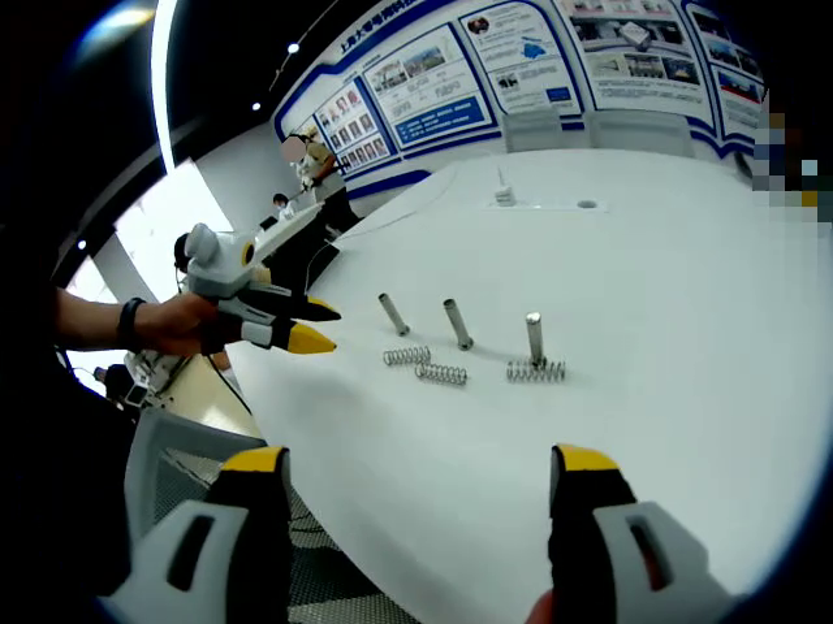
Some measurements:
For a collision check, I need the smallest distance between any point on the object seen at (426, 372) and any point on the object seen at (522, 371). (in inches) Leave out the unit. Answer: 1.4
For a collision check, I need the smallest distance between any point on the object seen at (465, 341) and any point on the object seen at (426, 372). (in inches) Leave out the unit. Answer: 1.0
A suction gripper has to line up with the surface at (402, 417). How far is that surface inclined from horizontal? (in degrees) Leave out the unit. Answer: 0
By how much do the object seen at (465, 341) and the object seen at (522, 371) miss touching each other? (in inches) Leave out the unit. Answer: 1.9
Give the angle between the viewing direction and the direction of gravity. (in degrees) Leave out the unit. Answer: 55
